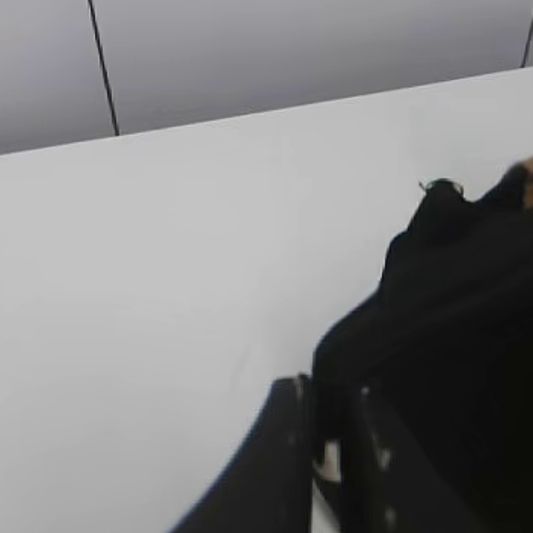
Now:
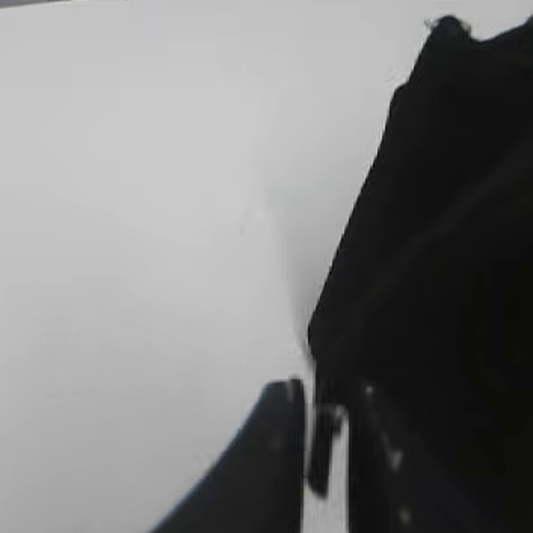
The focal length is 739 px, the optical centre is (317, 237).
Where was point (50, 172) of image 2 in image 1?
[55, 316]
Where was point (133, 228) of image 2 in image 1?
[135, 369]
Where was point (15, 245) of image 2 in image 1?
[20, 391]
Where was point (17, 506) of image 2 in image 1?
out of view
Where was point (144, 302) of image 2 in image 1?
[145, 444]
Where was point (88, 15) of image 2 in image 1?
[93, 164]
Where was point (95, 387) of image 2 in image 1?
out of view
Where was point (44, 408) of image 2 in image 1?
out of view
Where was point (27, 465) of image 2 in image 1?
out of view
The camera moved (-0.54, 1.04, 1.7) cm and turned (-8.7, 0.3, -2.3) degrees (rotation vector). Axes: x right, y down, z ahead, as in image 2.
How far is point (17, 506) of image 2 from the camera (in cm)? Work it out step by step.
Match in image 1: out of view, so can't triangulate
Depth by eye ≈ 29.8 cm
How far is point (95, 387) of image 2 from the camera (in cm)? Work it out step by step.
Match in image 1: out of view, so can't triangulate
Depth by eye ≈ 33.5 cm
